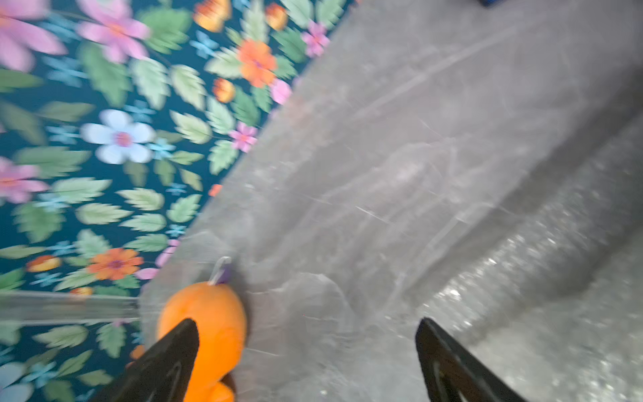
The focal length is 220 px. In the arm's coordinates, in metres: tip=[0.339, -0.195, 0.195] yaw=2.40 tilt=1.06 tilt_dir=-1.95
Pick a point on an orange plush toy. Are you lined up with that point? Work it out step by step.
Orange plush toy: pixel (208, 303)
Going straight down, the gripper lands at: (405, 328)
Offset right in the image ~ -0.229 m
Offset up in the image ~ 0.028 m
Image right, in the arm's axes = (cos(yaw), sin(yaw)) = (cos(2.40), sin(2.40)) = (-0.737, 0.675)
Image up, in the arm's axes = (-sin(yaw), cos(yaw)) = (-0.675, -0.737)
Move = offset right * image right + offset up * image up = -0.229 * (-0.737, 0.675) + 0.028 * (-0.675, -0.737) = (0.150, -0.175) m
Target = tip + move = (0.339, -0.195) + (0.150, -0.175) = (0.489, -0.370) m
Distance to move = sqrt(0.150**2 + (-0.175)**2) = 0.230 m
Lined up (within 0.02 m)? 0.230 >= 0.02, so no
